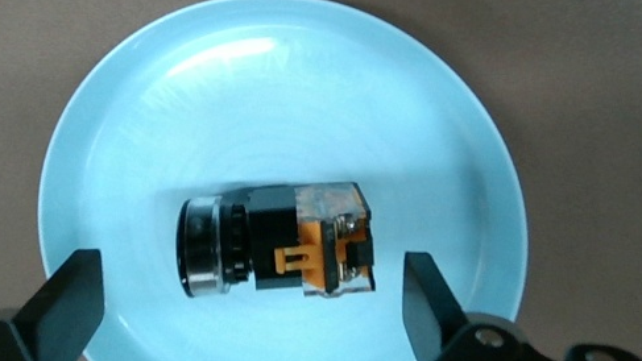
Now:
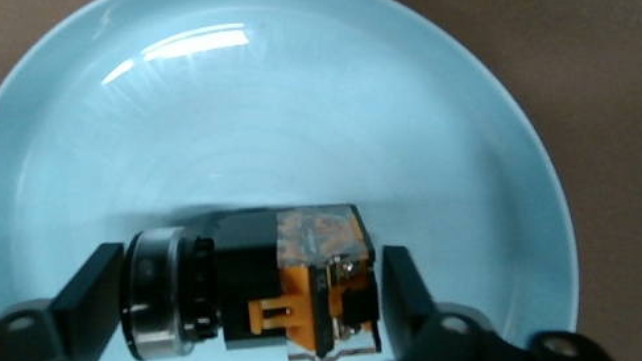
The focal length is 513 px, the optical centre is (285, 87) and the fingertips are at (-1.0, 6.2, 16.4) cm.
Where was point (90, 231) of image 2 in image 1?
[142, 202]
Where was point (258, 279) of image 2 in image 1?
[282, 233]
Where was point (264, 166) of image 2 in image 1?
[284, 151]
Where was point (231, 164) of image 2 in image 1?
[258, 149]
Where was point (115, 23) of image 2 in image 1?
[167, 37]
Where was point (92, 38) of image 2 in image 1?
[149, 50]
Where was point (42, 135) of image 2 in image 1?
[107, 125]
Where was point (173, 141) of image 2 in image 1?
[212, 130]
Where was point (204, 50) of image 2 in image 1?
[239, 58]
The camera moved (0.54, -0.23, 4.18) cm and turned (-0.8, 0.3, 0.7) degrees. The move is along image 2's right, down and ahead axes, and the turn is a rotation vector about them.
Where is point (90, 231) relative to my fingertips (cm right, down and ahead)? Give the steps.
Same point in image 1: (142, 202)
Lens distortion: small
With the camera's turn undone = (142, 202) rotated by (0.8, -0.3, -0.7) degrees = (141, 196)
Parallax in x = 141 - 90 = 51 px
Pixels from centre = 141 - 285 = -144 px
Depth = (focal length * move right - pixels from centre * move ahead) / parallax = (513 * 0.54 - (-144) * 4.18) / 51 = (277.02 - (-601.92)) / 51 = 878.94 / 51 = 17.2 cm
Right of the camera = (x - centre x) * depth / focal length = (90 - 285) * 17.2 / 513 = -6.5 cm
Down from the camera = (y - centre y) * depth / focal length = (231 - 87) * 17.2 / 513 = 4.8 cm
From the fingertips = (right, down, depth) - fingertips = (-6.5, 4.8, 17.2) - (-1.0, 6.2, 16.4) = (-5.5, -1.4, 0.8) cm
If I closed now, would that point be between the fingertips? no
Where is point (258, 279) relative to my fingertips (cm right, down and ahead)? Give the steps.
Same point in image 1: (282, 233)
Lens distortion: small
With the camera's turn undone = (282, 233) rotated by (0.8, -0.3, -0.7) degrees = (281, 225)
Parallax in y = 225 - 279 = -54 px
Pixels from centre = 225 - 87 = 138 px
Depth = (focal length * move down - pixels from centre * move ahead) / parallax = (513 * (-0.23) - 138 * 4.18) / (-54) = (-117.99 - 576.84) / (-54) = -694.83 / (-54) = 12.9 cm
Right of the camera = (x - centre x) * depth / focal length = (258 - 285) * 12.9 / 513 = -0.7 cm
Down from the camera = (y - centre y) * depth / focal length = (279 - 87) * 12.9 / 513 = 4.8 cm
From the fingertips = (right, down, depth) - fingertips = (-0.7, 4.8, 12.9) - (-1.0, 6.2, 16.4) = (0.3, -1.4, -3.5) cm
If I closed now, would that point be between the fingertips? maybe
